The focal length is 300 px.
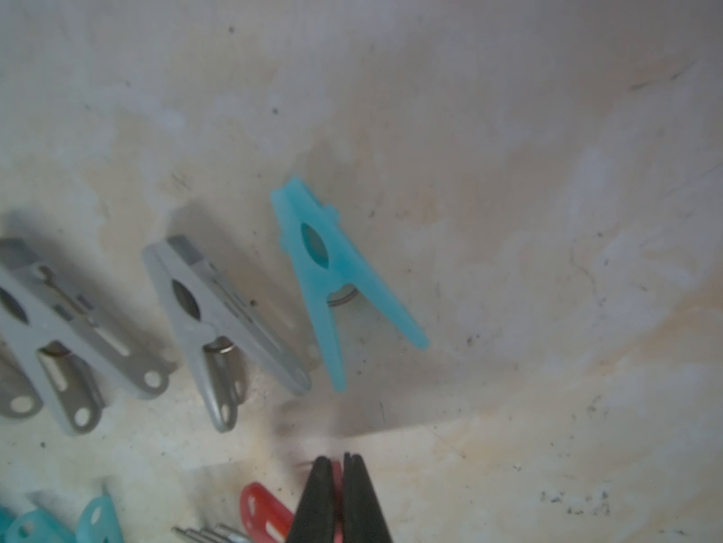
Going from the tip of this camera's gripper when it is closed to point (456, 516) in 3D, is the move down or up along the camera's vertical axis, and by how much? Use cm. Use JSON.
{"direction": "down", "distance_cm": 3.5}

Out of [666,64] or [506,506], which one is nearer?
[666,64]

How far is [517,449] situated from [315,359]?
0.080 m

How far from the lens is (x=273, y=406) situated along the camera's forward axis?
0.099m

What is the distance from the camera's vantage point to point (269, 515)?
0.102m

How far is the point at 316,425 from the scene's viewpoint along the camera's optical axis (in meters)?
0.102

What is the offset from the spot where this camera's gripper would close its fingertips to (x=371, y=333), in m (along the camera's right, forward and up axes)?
(0.009, 0.001, 0.036)

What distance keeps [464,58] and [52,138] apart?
0.105m

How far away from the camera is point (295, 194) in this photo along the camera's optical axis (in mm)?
75

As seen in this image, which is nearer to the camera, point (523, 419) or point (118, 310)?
point (118, 310)

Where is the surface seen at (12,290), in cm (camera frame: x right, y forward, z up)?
(-9.0, 7.2, -0.4)

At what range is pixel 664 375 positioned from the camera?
4.25 inches

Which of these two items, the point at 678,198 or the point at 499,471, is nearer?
the point at 678,198

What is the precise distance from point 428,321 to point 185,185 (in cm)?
7.8

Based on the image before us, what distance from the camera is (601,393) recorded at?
0.354 ft

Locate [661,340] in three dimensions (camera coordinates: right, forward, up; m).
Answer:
(0.096, 0.104, -0.021)

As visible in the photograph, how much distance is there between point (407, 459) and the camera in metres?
0.109

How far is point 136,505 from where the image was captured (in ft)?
0.346

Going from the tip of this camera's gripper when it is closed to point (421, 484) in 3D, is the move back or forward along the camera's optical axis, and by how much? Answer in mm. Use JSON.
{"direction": "forward", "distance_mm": 20}

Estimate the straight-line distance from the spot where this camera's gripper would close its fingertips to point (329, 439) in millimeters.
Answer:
12

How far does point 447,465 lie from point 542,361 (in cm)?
4.9

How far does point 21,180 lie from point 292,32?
0.260ft

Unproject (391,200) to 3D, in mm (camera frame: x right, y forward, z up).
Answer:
(8, 85, 18)

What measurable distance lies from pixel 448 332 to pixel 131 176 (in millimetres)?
99

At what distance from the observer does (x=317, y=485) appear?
0.072m
